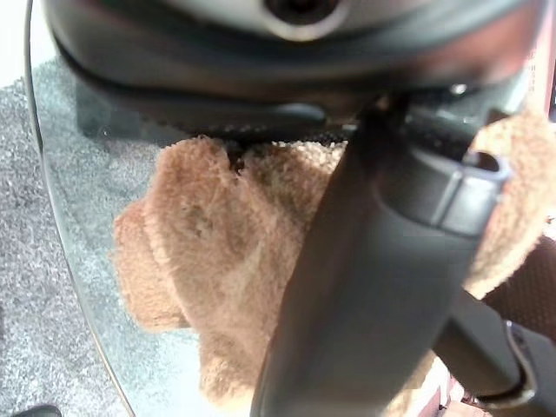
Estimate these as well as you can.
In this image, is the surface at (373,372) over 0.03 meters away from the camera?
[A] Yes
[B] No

A

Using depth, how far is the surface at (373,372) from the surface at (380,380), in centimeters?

0.3 centimeters

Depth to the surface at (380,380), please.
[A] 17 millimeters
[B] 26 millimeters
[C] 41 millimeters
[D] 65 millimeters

D

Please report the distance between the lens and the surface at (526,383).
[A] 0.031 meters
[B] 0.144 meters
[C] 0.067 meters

C

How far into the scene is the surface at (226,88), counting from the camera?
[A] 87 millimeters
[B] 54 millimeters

B

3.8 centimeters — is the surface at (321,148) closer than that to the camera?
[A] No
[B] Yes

A

